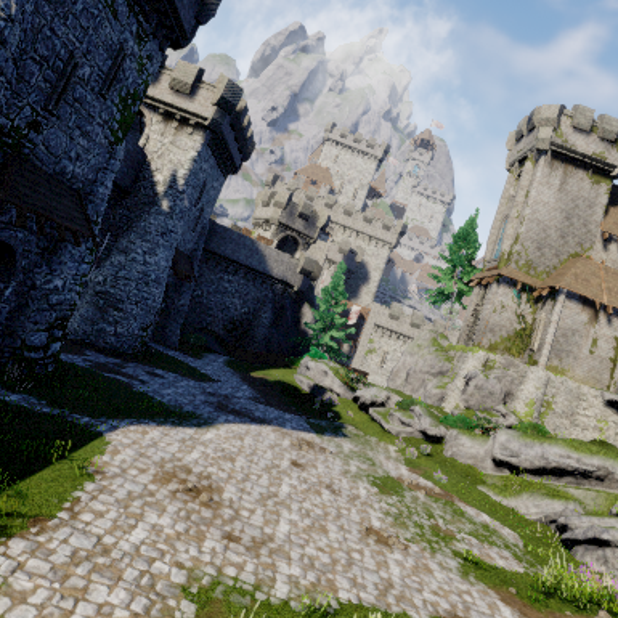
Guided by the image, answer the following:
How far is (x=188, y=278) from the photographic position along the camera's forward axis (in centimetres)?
3690

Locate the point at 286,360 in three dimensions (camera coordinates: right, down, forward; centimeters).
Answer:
(-178, 384, 4321)

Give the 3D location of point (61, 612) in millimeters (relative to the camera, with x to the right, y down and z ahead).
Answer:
(-3254, 3907, 7641)

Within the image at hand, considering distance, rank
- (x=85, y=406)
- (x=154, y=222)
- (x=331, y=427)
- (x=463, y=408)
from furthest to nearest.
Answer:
(x=463, y=408) → (x=154, y=222) → (x=331, y=427) → (x=85, y=406)

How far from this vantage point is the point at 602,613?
13.9 meters

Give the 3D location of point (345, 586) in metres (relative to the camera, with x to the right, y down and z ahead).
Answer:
(0.77, 5.43, 11.33)

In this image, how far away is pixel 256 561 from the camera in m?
10.9

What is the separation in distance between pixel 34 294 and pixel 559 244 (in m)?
35.4

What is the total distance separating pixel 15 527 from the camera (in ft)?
29.6

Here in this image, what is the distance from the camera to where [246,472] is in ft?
52.1

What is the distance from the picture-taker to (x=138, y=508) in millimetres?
11224

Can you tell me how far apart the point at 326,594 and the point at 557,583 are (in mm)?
9564

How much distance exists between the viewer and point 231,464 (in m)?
16.1

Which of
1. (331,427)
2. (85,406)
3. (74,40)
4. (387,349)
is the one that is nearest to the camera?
(74,40)

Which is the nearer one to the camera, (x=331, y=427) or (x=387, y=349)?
(x=331, y=427)

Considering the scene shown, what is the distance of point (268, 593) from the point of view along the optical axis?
9981mm

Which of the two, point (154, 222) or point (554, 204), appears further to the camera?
point (554, 204)

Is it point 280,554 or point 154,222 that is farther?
point 154,222

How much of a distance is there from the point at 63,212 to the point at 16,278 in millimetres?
2651

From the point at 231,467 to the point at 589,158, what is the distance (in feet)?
120

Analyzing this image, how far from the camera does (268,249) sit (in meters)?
49.0

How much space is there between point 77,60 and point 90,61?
931mm

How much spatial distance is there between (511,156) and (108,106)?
37064 mm
